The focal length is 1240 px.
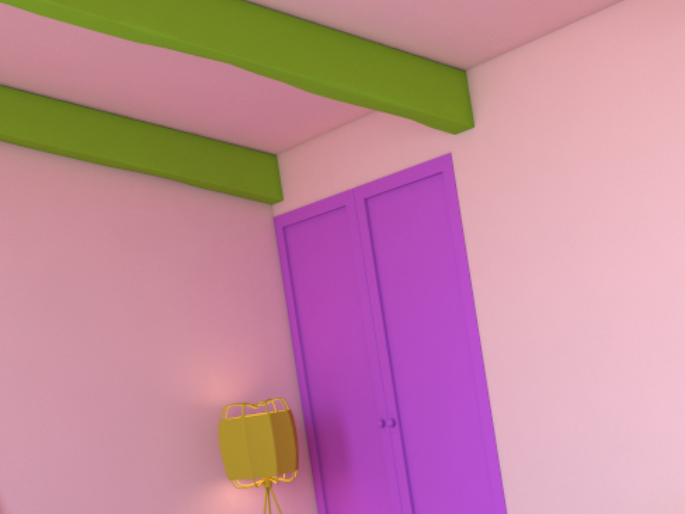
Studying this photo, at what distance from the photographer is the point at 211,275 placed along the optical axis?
24.3 ft

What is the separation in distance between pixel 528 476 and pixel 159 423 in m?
2.17

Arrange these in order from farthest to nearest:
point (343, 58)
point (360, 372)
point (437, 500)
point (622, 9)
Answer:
point (360, 372), point (437, 500), point (343, 58), point (622, 9)

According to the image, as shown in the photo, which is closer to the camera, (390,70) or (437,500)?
(390,70)

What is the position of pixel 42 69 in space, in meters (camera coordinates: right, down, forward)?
(-1.56, -0.98, 6.45)

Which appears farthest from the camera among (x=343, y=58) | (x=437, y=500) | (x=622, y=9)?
(x=437, y=500)

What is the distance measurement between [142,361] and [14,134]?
1462 millimetres

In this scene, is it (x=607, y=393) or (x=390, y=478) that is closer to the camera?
(x=607, y=393)

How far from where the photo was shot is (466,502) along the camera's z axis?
649 centimetres

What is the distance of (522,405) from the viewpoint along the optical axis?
6.09m

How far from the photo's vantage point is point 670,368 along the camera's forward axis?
5.37 meters

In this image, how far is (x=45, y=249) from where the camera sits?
6820 mm

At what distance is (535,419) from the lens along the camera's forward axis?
6.03 meters

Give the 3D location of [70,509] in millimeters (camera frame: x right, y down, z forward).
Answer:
(-1485, 1380, 6647)

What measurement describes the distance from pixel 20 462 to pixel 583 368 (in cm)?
298

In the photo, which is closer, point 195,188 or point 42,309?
point 42,309

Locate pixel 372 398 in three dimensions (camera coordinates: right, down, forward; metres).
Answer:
(0.17, 0.80, 7.07)

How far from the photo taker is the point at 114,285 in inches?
277

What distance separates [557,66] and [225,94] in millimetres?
1826

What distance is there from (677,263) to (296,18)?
1965mm

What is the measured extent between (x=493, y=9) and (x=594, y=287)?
50.9 inches

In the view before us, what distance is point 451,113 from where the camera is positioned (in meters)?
6.16

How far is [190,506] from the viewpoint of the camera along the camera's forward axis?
7072mm
